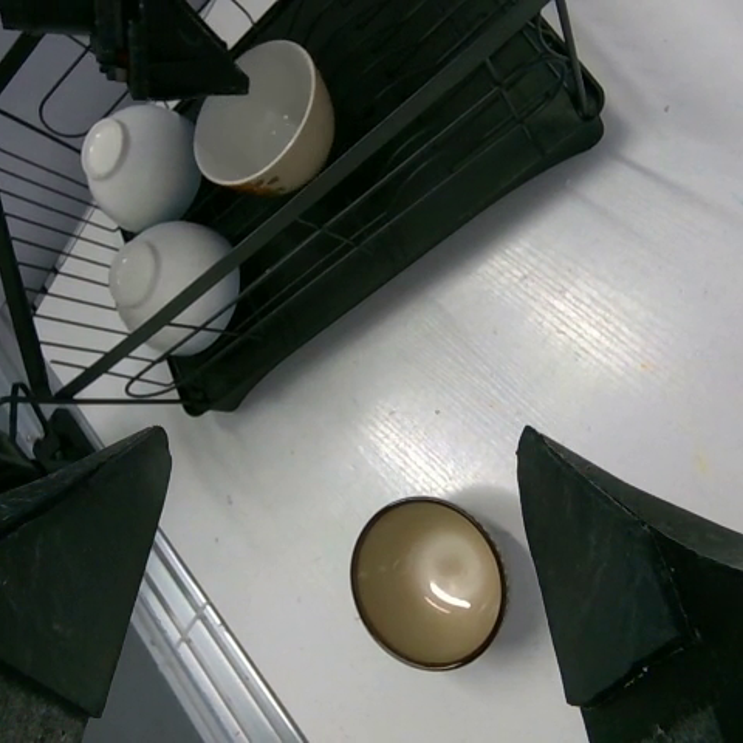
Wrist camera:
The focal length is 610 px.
<question>Figure out the distance from the fingertips to the cream-beige bowl at <427, 573>. (Unit: centimeters) Tell me briefly.</question>
<answer>About 33.8 cm.</answer>
<question>How far do I need to slide sideways to line up with the white bowl at <262, 140>, in centimeters? Tell me briefly.</question>
<answer>Looks like 7.7 cm to the left.</answer>
<question>Give the depth of the white bowl at <262, 140> relative to the camera. (Unit: centimeters) Tell me briefly.</question>
<answer>Roughly 48.5 cm.</answer>
